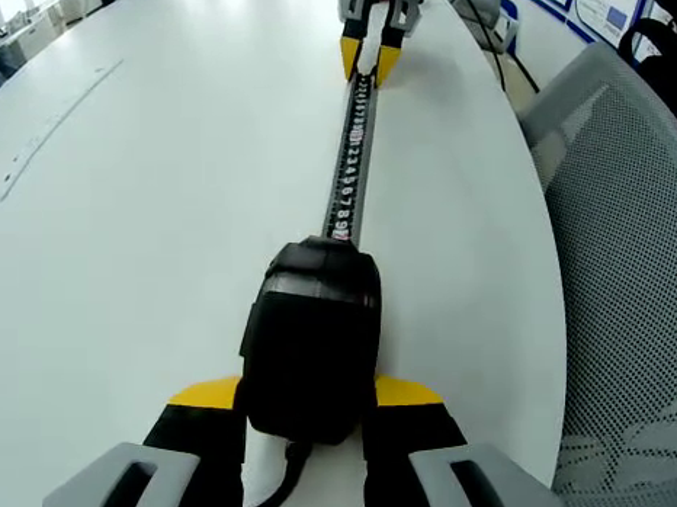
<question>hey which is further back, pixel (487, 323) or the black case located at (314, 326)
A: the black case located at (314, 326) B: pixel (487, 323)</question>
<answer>B</answer>
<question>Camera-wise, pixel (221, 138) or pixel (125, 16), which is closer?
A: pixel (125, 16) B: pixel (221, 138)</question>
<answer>B</answer>
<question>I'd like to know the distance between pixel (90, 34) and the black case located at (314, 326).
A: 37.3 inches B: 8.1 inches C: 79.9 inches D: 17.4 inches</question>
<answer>A</answer>
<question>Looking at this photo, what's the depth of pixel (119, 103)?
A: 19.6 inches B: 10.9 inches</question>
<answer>B</answer>
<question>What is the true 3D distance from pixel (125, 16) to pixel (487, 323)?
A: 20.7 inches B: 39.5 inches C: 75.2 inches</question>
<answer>B</answer>
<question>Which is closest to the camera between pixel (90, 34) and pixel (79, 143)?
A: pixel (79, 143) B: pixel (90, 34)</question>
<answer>A</answer>
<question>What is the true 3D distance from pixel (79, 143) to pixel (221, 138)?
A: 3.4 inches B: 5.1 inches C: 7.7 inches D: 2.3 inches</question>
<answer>C</answer>
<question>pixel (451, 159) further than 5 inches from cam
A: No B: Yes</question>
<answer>B</answer>
